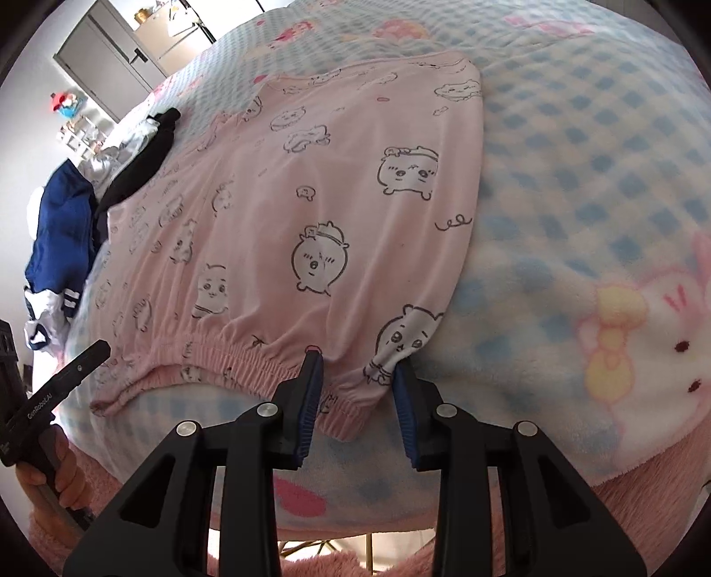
Q1. Is the gap between the camera and the pink pyjama shorts at column 311, row 199 smaller than 250mm?
A: Yes
B: No
A1. A

Q2. Is the gap between the camera and point column 410, row 223 smaller than 80mm?
A: Yes
B: No
A2. B

Q3. Is the gap between the camera and point column 236, row 388 smaller than 90mm?
A: Yes
B: No
A3. B

Q4. Is the gap between the camera and the black garment at column 142, row 164 smaller than 200mm?
A: Yes
B: No
A4. B

Q5. Is the gap between the camera and point column 446, row 254 smaller than 170mm?
A: Yes
B: No
A5. A

